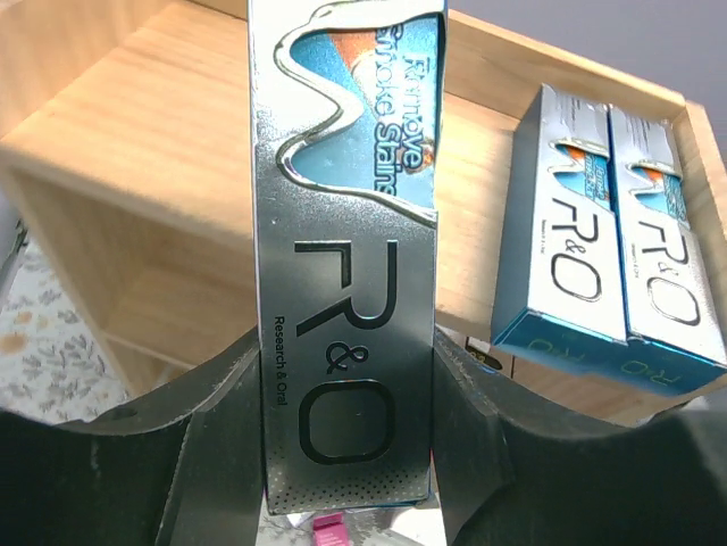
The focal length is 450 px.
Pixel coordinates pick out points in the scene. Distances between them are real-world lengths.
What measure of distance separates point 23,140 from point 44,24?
62mm

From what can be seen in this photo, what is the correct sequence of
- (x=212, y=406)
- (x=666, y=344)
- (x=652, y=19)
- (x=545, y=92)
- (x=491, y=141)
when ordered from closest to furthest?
(x=212, y=406) → (x=666, y=344) → (x=545, y=92) → (x=491, y=141) → (x=652, y=19)

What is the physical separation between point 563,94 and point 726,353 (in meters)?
0.183

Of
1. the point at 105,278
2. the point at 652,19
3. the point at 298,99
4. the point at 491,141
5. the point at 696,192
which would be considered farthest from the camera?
the point at 652,19

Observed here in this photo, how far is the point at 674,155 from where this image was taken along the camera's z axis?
0.277 metres

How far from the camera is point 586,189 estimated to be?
24.5cm

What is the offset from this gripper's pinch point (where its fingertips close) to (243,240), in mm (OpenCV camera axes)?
(-56, -37, 80)

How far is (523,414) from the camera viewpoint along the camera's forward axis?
0.241ft

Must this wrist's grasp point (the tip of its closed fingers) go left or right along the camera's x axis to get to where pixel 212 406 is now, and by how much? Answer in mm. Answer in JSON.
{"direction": "left", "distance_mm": 23}

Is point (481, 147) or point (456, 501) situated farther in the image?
point (481, 147)

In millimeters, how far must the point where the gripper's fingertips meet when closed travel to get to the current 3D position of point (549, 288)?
101

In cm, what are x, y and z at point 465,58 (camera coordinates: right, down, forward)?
(7.8, -15.4, 31.2)

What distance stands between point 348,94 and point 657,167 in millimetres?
238

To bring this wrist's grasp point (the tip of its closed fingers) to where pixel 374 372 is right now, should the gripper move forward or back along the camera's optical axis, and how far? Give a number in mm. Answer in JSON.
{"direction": "back", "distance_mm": 27}

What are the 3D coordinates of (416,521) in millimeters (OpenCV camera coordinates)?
(74, 292, 530)

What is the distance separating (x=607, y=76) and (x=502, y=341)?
0.211 metres

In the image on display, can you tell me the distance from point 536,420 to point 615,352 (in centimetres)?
15.6

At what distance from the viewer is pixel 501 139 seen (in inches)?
12.51

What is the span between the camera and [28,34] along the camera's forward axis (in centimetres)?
22.5

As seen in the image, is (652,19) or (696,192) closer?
(696,192)

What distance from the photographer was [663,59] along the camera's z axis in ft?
1.768

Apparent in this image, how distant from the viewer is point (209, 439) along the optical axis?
7.3cm

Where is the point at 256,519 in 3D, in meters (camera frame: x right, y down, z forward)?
(-0.024, 0.059, 0.107)

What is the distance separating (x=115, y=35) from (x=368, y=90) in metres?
0.253

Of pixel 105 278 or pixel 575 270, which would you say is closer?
pixel 575 270

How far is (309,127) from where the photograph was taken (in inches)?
4.44

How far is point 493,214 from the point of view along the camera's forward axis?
0.274m
